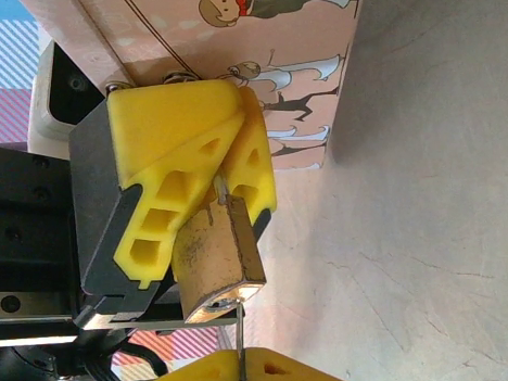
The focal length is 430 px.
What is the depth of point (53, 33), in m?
0.102
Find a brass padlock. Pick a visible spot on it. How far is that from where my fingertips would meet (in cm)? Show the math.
Where the fingertips would meet: at (242, 372), depth: about 9.3 cm
Brass padlock: at (214, 259), depth: about 10.9 cm
Ahead = object depth - fingertip depth = 10.9 - 9.3 = 1.6 cm
Right of the fingertips: about -0.7 cm
Down from the fingertips: about -2.3 cm
Total distance = sqrt(ahead^2 + right^2 + down^2) = sqrt(1.6^2 + (-0.7)^2 + (-2.3)^2) = 2.9 cm
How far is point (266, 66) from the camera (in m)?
0.127
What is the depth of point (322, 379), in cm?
7.5
